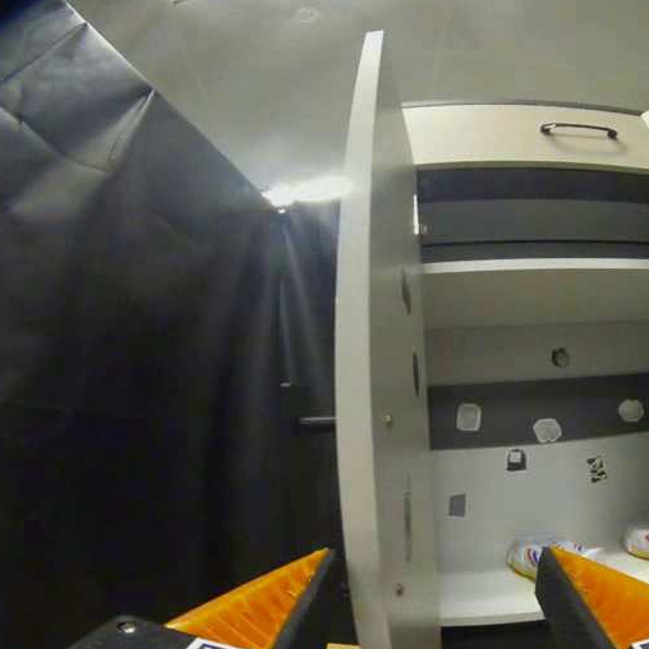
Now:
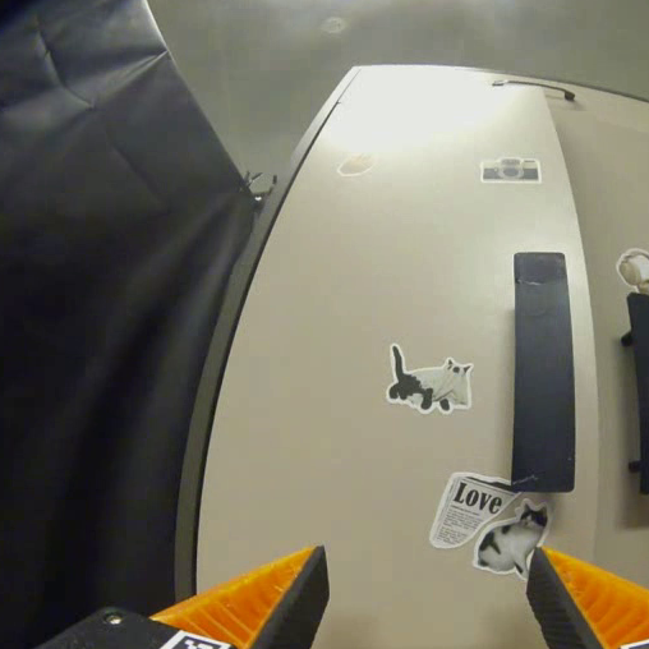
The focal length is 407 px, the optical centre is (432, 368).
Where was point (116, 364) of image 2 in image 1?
[209, 415]
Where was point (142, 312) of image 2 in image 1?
[217, 359]
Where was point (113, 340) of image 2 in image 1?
[200, 394]
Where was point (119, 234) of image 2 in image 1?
[174, 292]
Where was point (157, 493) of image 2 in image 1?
[269, 514]
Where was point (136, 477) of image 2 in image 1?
[249, 507]
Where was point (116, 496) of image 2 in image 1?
[238, 529]
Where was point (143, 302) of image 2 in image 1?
[215, 348]
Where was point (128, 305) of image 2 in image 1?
[203, 357]
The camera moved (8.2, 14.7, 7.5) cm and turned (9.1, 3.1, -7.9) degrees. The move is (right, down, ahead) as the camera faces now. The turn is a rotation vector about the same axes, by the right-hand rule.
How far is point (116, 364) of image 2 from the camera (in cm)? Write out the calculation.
Match in image 1: (209, 415)
Lens distortion: too large to triangulate
Depth ≈ 54.5 cm
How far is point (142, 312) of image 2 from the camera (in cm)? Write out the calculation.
Match in image 1: (217, 359)
Lens distortion: too large to triangulate
Depth ≈ 60.5 cm
